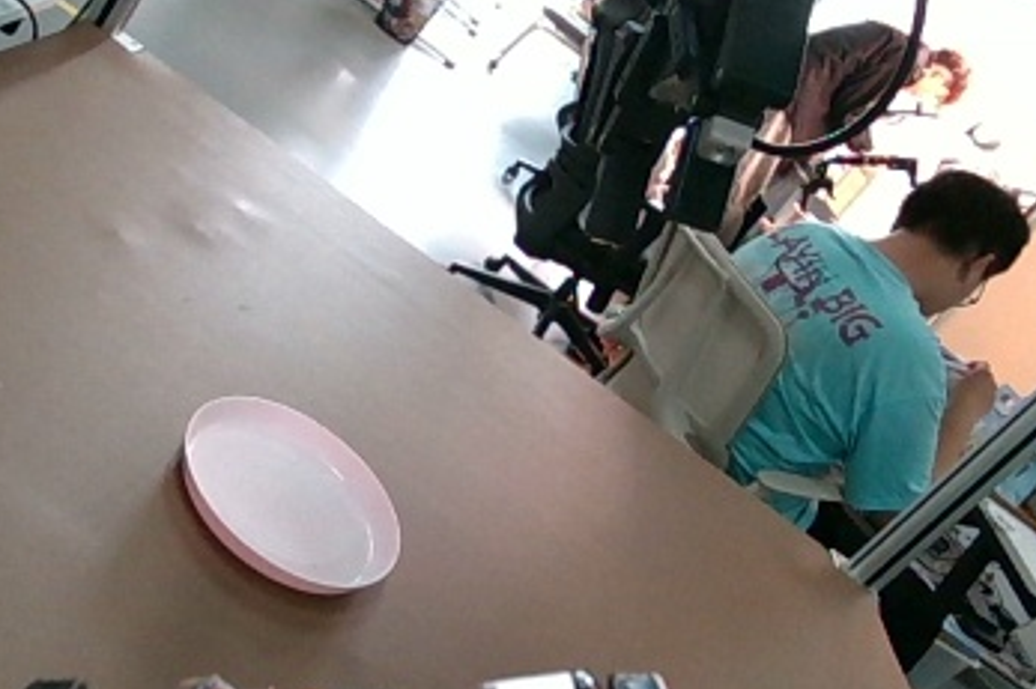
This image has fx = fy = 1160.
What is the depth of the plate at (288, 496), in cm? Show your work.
Real span ≈ 18.1 cm
Opposite edges: (195, 417), (381, 576)
Apparent span = √((381 - 195)² + (576 - 417)²) = 245 px
Depth = focal length × real span / apparent span = 1160 × 18.1 / 245 = 85.7 cm
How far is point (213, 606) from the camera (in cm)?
73.9
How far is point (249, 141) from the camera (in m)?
1.386
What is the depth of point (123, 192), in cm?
109.5
